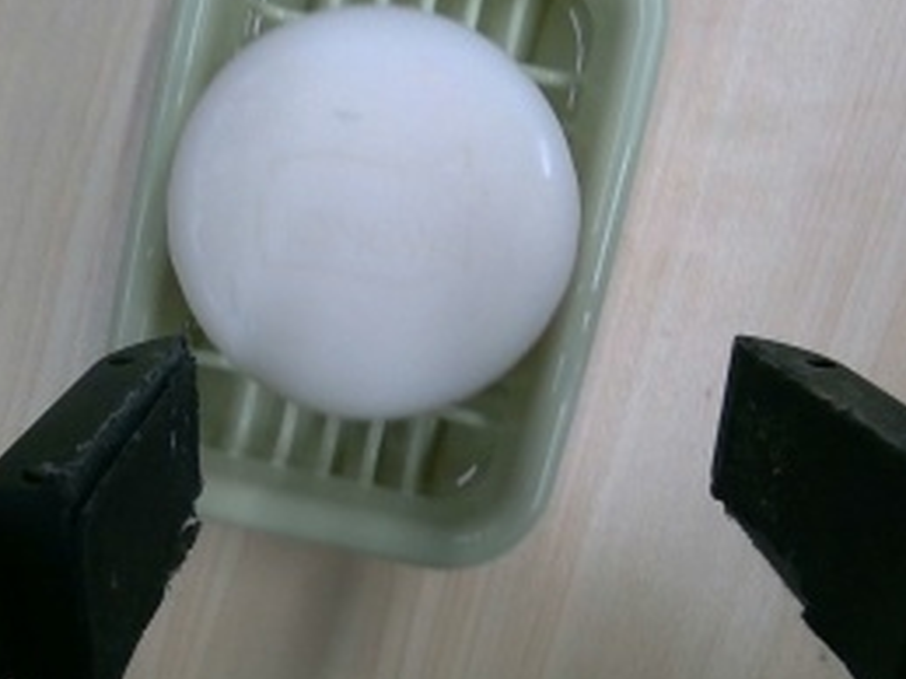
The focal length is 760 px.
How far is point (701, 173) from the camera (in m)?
0.165
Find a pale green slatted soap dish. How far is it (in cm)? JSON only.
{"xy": [323, 498], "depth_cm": 14.4}
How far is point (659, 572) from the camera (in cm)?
17.3
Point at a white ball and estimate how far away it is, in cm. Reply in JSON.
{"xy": [372, 180], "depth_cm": 11.8}
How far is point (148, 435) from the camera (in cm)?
8.1
